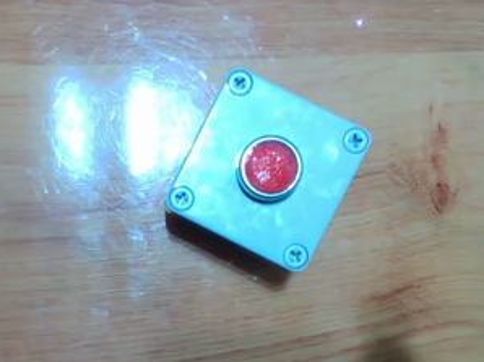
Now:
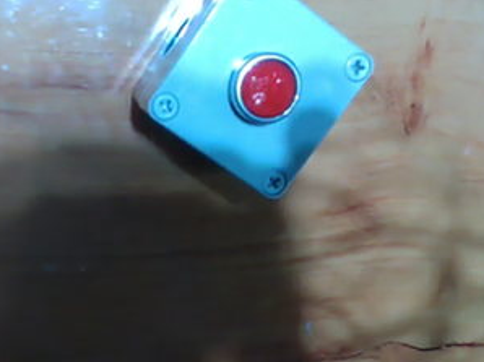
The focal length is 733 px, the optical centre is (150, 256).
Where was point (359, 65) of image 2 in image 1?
[357, 138]
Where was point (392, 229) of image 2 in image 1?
[444, 308]
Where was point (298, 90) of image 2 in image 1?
[299, 164]
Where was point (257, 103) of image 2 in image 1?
[262, 181]
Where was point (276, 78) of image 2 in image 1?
[276, 157]
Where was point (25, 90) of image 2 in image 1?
[68, 217]
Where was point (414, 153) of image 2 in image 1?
[450, 229]
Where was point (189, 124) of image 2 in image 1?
[204, 211]
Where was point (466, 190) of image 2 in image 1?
out of view
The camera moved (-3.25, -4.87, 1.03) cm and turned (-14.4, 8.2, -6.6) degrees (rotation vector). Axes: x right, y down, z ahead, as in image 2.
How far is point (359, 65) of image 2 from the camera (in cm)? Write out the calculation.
Same point in image 1: (357, 138)
Lens distortion: small
Corrected for the turn = (357, 138) rotated by (14.4, -8.2, 6.6) degrees = (281, -36)
Disparity in y = -36 - 65 = -101 px
Pixels from centre = -36 - 256 = -292 px
Depth = (focal length × move down - pixels from centre × move ahead) / disparity = (733 × (-4.87) - (-292) × 1.03) / (-101) = (-3569.71 - (-300.76)) / (-101) = -3268.95 / (-101) = 32.4 cm
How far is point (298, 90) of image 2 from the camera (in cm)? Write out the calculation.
Same point in image 1: (299, 164)
Lens distortion: small
Corrected for the turn = (299, 164) rotated by (14.4, -8.2, 6.6) degrees = (219, -16)
Disparity in y = -16 - 90 = -106 px
Pixels from centre = -16 - 256 = -272 px
Depth = (focal length × move down - pixels from centre × move ahead) / disparity = (733 × (-4.87) - (-272) × 1.03) / (-106) = (-3569.71 - (-280.16)) / (-106) = -3289.55 / (-106) = 31.0 cm
